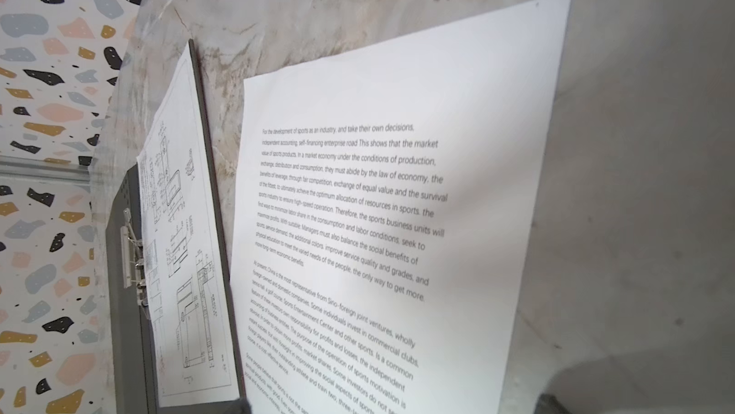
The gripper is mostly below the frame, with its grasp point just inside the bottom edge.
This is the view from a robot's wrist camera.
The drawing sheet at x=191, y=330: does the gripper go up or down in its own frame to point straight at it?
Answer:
down
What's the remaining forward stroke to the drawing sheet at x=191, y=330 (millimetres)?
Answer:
158
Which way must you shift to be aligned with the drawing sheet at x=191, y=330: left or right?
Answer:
left
